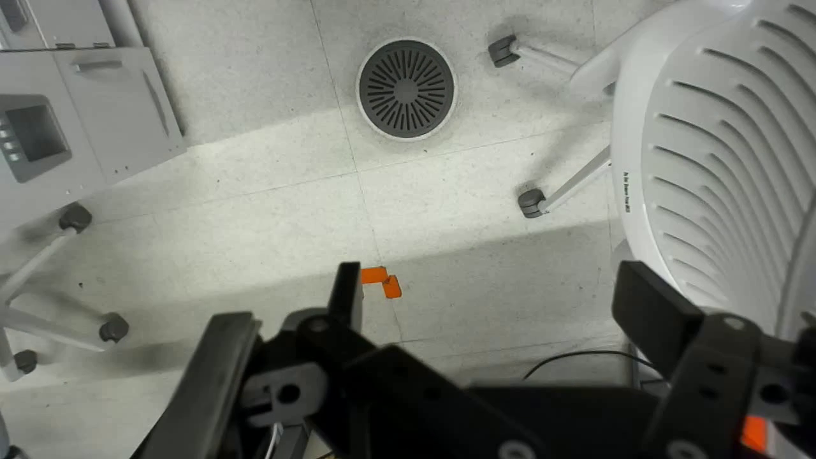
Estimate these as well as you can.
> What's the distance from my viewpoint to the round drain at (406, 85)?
44.3 inches
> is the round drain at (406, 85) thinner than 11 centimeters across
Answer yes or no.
no
